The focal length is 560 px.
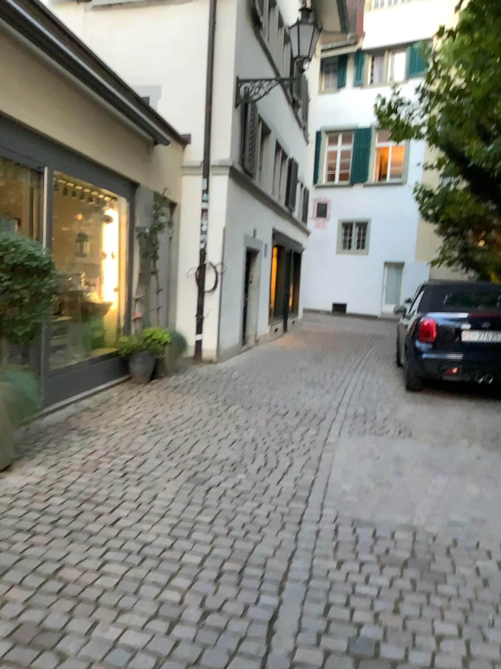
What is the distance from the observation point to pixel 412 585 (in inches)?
94.4

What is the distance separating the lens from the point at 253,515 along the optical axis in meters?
3.04

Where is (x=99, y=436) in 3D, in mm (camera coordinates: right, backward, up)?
(-1131, -4199, -821)

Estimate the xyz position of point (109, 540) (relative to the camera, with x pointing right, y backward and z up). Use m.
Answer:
(-0.66, -2.62, -1.00)

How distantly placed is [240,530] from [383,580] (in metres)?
0.75

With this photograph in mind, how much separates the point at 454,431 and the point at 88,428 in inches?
121

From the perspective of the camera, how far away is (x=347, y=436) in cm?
462

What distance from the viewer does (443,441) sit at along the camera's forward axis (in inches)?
178

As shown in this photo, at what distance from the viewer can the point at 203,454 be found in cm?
394

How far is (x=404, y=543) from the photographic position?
109 inches

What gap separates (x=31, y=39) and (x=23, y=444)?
113 inches

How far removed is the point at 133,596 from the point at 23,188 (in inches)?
133

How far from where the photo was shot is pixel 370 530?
2916 mm

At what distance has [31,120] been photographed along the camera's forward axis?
14.1 ft

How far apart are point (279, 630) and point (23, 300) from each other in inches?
97.2

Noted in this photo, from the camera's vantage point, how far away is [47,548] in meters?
2.52

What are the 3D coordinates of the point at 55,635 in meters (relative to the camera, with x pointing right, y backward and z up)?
(-0.68, -1.95, -1.07)

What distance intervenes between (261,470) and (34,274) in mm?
1927
